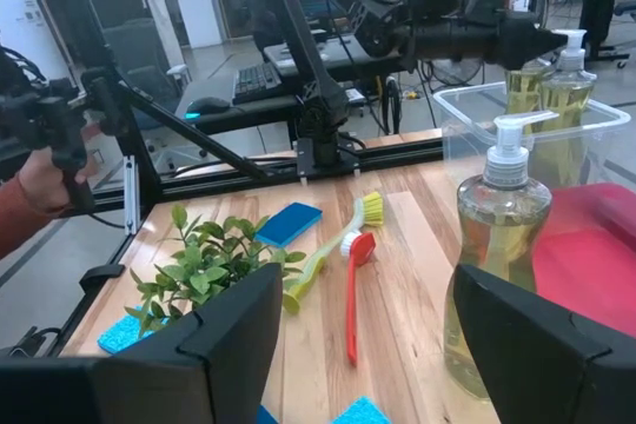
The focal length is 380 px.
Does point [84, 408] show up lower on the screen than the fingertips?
Yes.
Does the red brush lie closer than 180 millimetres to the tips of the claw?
no
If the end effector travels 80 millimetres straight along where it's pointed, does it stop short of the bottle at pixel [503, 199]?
yes
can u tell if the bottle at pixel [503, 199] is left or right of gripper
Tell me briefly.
Easy: right.
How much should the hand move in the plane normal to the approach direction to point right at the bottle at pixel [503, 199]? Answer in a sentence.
You'd move 106 millimetres right and 28 millimetres down.
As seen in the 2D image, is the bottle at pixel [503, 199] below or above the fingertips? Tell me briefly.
The bottle at pixel [503, 199] appears above the fingertips in the 2D image.
